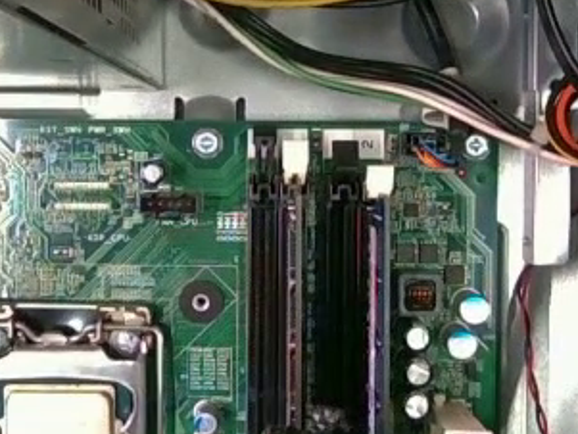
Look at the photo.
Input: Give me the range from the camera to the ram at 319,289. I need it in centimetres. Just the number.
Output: 20.1
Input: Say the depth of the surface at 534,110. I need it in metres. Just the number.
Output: 0.213
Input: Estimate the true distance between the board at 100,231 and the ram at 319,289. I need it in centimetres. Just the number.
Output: 6.1
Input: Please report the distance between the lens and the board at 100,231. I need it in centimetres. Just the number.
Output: 20.6
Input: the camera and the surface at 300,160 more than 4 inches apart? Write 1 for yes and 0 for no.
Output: 1
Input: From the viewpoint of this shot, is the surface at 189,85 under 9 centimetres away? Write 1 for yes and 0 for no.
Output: 0
